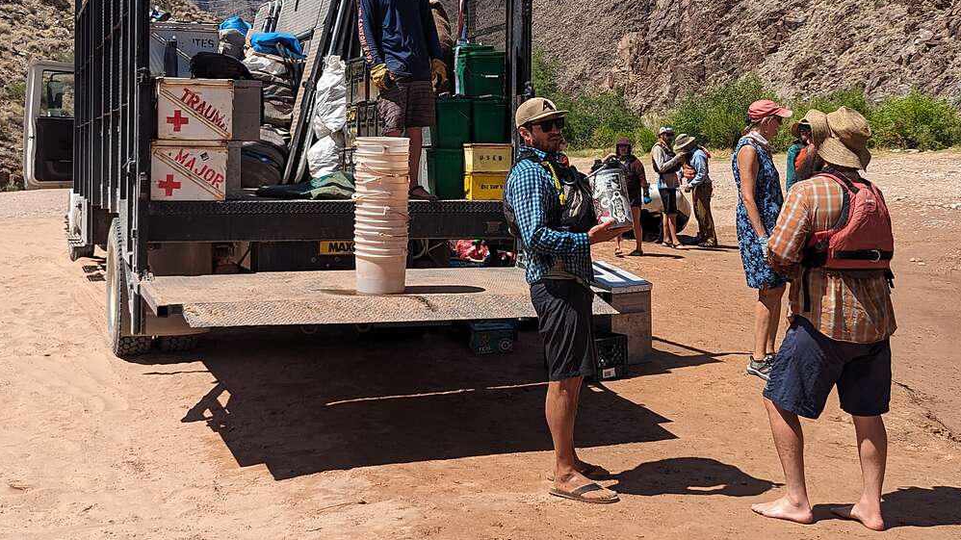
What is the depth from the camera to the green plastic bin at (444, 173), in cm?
734.8
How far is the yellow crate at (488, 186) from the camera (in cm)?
709.0
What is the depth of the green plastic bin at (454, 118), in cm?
739.5
